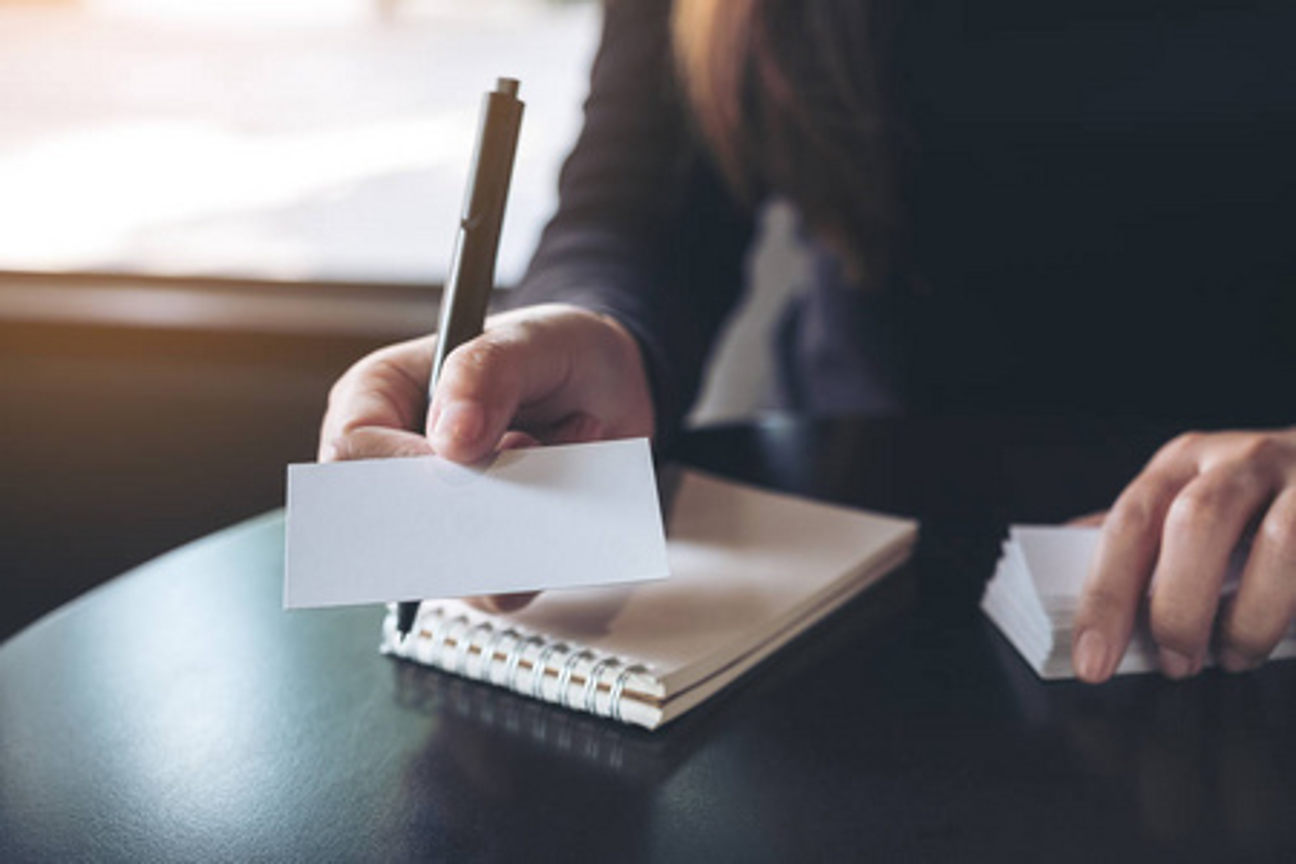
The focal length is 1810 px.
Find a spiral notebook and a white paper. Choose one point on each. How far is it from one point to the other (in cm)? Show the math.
Spiral notebook: at (681, 614), depth ≈ 48.0 cm
White paper: at (473, 525), depth ≈ 41.8 cm
Difference in the image plane ≈ 5.6 cm
Depth difference = 48.0 - 41.8 = 6.2 cm
Distance = √(difference in the image plane² + depth difference²) = √(5.6² + 6.2²) = 8.4 cm
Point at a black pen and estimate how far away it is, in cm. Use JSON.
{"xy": [473, 246], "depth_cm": 46.5}
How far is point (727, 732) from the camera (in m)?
0.445
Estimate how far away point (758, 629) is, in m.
0.475
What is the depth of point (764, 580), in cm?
50.4
